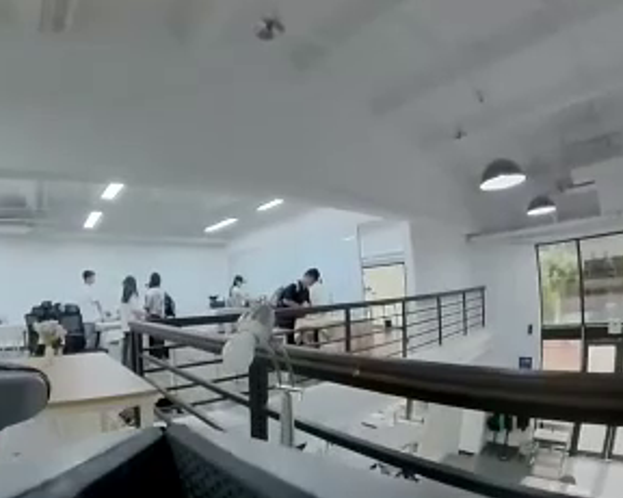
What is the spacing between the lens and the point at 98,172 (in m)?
2.071

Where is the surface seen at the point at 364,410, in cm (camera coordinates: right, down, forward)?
(69.1, 178.9, 368.3)

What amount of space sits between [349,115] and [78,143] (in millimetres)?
3286

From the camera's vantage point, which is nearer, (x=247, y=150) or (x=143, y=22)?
(x=143, y=22)

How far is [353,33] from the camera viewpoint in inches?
122.89

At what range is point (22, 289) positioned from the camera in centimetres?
429.0

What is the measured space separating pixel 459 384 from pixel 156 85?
9.670 ft

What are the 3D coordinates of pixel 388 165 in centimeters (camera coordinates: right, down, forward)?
(109.7, -114.1, 480.4)

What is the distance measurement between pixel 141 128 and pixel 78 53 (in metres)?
0.863

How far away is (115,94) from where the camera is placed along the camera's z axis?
2.204m

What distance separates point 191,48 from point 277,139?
49.64 inches

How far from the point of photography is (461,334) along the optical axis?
6.327 metres

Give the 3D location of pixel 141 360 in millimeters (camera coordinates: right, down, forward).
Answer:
(-1181, 832, 2061)

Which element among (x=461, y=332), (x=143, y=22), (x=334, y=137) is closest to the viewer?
(x=143, y=22)

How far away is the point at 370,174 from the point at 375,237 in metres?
2.119

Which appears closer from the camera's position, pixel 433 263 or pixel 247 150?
pixel 247 150

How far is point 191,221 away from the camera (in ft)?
18.656

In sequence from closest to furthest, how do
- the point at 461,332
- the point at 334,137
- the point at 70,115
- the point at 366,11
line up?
1. the point at 70,115
2. the point at 366,11
3. the point at 334,137
4. the point at 461,332

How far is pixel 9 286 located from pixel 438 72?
24.403 ft

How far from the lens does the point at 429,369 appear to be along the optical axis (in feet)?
2.339

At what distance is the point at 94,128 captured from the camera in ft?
6.772

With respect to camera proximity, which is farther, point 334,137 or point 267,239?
point 267,239

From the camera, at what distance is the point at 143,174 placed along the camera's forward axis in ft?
7.734
